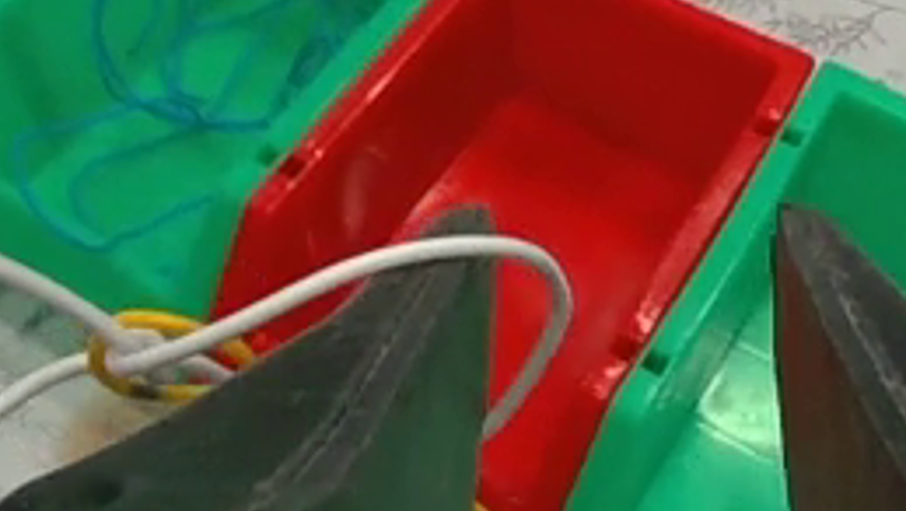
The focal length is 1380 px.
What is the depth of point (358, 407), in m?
0.090
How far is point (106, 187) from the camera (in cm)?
48.2
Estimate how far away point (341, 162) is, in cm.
41.8
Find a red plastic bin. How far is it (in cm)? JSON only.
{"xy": [568, 99], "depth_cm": 50.5}
